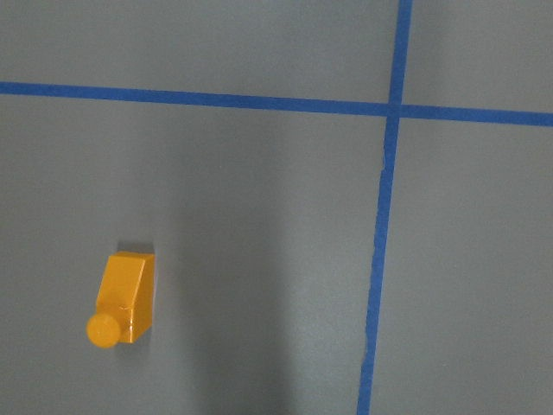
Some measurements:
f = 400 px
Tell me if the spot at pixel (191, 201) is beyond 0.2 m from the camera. yes
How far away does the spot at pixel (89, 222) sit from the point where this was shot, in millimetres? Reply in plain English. The distance between the lens and the spot at pixel (89, 222) is 340 mm.
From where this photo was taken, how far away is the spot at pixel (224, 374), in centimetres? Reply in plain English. Seen from the camera, the spot at pixel (224, 374) lies at a depth of 34.3 cm.
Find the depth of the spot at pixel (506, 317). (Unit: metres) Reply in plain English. The estimated depth of the spot at pixel (506, 317) from the camera is 0.317 m.
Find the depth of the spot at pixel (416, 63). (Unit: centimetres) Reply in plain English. Along the camera's viewing axis, the spot at pixel (416, 63) is 30.3 cm out.
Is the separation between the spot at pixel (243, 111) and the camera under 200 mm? no
